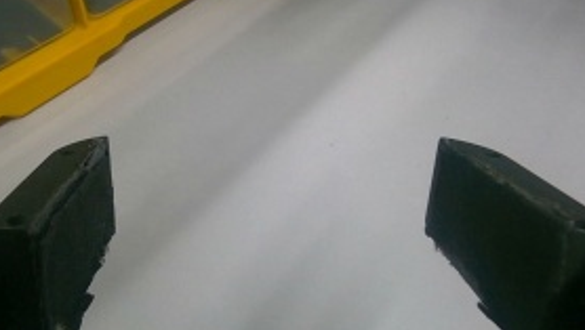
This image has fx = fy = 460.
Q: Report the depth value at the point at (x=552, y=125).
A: 28.4 cm
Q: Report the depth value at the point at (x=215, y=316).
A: 19.4 cm
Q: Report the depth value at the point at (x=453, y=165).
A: 9.4 cm
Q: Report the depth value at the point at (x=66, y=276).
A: 7.1 cm
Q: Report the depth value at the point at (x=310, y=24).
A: 31.9 cm
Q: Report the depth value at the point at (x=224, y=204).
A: 22.5 cm
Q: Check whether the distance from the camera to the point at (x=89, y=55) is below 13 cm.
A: no
